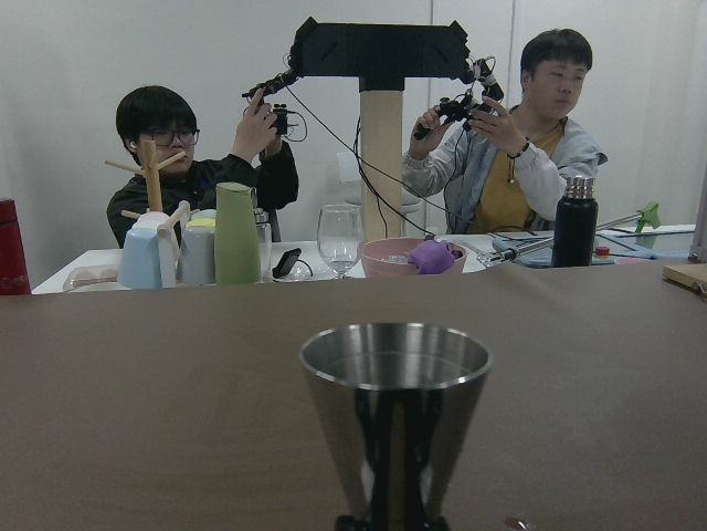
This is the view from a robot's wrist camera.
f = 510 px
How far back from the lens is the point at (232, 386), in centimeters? 45.2 cm
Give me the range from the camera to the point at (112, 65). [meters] 2.297 m
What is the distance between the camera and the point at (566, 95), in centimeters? 147.2 cm
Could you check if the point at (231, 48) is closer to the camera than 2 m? No
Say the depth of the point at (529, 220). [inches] 64.9 in
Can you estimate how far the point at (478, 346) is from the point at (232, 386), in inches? 13.6 in
